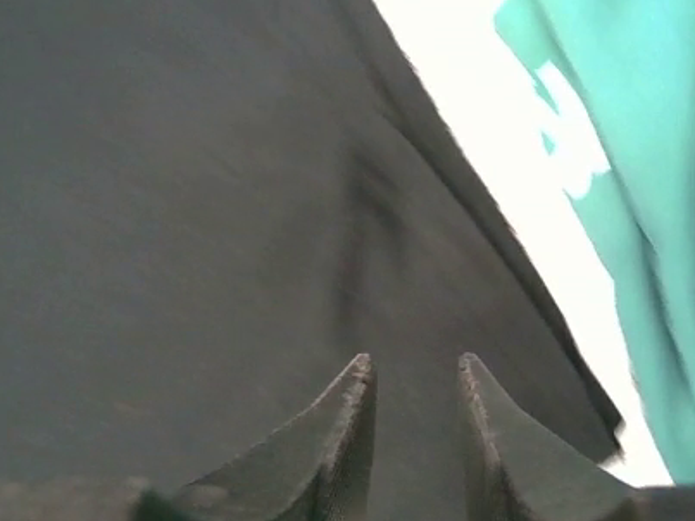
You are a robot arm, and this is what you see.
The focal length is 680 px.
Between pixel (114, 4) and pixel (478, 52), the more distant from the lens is pixel (114, 4).
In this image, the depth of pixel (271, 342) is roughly 25.2 centimetres.
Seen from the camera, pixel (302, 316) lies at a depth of 24.6 centimetres.
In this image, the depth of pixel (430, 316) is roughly 22.9 centimetres.
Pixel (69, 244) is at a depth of 27.8 centimetres.
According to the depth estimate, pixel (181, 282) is 26.2 centimetres from the camera.
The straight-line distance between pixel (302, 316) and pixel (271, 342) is 1.7 centimetres.
